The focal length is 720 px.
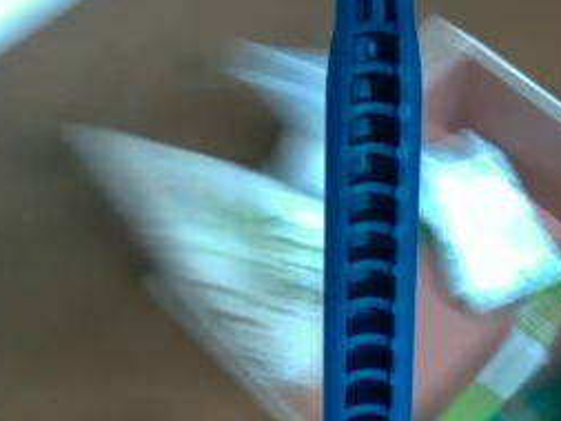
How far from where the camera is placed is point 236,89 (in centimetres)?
46.5

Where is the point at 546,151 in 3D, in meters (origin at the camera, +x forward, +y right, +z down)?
(0.350, 0.132, -0.029)

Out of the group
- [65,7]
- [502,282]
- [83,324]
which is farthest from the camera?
[65,7]

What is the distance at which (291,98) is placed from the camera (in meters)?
0.26

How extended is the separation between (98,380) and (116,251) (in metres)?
0.07

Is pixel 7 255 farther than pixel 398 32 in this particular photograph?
Yes

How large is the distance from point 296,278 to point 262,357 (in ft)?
0.27

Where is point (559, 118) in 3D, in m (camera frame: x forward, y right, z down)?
(0.324, 0.129, -0.042)

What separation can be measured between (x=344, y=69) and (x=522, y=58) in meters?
0.40

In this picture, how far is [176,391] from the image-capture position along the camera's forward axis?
38.6cm

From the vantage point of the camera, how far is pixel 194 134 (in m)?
0.45

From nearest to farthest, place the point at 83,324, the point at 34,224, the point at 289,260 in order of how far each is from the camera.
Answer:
the point at 289,260 → the point at 83,324 → the point at 34,224

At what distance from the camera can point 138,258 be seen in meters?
0.42

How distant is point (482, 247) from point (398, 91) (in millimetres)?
299

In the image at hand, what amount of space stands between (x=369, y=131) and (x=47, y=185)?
0.40 m

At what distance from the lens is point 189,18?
49.3 cm

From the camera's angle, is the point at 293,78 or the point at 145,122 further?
the point at 145,122

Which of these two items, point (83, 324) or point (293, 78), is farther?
point (83, 324)

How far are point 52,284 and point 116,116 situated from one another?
0.374ft

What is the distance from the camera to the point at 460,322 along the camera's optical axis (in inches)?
14.90

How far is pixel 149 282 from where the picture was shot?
0.41 metres

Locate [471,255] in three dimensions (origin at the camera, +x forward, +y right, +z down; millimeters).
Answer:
(364, 99, 24)

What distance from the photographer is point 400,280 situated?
0.08 metres
